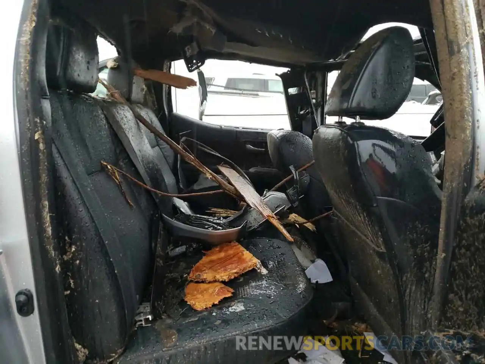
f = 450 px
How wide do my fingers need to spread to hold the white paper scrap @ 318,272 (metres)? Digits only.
0.09
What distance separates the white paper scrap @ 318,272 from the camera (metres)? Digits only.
1.64
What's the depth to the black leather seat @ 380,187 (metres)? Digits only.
1.20
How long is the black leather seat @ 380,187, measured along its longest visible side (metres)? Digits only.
0.79
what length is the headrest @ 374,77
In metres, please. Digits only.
0.28
